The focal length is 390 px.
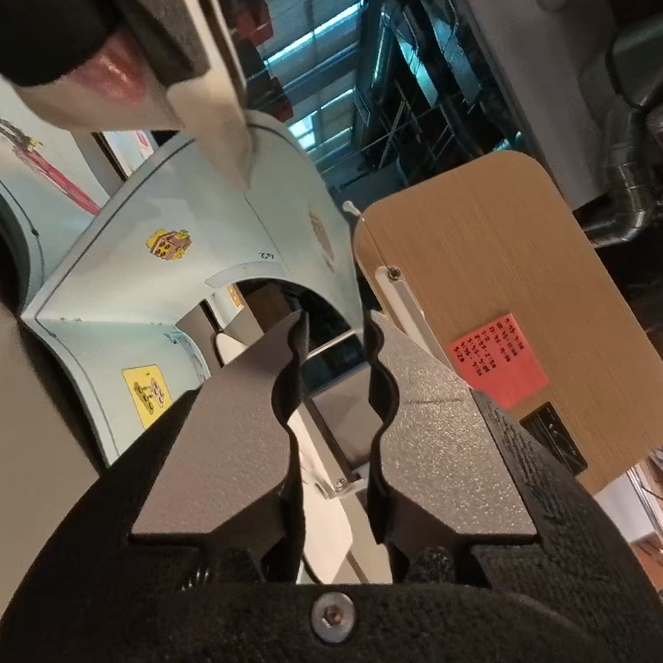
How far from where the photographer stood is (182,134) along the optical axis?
137mm

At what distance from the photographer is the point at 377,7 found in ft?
15.02

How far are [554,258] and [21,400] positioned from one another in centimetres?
43.6

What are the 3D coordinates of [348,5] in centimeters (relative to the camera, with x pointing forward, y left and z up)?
(480.5, -20.5, 388.1)

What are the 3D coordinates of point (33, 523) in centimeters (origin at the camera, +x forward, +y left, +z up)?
(11.5, 9.0, -5.8)

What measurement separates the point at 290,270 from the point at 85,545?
0.13 m

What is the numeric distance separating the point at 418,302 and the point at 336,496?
0.686 feet

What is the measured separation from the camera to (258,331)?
1.664 ft

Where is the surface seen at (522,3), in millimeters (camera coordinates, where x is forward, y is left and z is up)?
(2515, -1203, 2058)

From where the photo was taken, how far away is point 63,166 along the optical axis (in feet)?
0.80

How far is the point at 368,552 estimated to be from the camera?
44.4cm

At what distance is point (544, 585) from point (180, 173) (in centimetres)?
15.9

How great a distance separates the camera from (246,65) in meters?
3.90

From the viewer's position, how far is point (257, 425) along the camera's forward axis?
8.4cm

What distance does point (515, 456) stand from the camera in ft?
0.25

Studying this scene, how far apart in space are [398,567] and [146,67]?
17.71 inches

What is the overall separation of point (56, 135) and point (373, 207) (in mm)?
248

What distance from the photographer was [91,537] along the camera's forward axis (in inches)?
2.47
